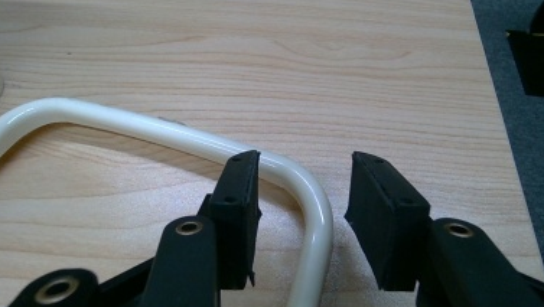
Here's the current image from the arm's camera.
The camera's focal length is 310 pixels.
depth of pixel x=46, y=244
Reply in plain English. Its depth is about 0.126 m.
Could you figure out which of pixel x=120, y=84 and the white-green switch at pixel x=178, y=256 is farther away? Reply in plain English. I can't spot any white-green switch.
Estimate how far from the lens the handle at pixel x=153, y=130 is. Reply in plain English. About 0.142 m from the camera.
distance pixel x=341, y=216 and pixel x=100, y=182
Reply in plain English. Somewhere around 0.106 m.
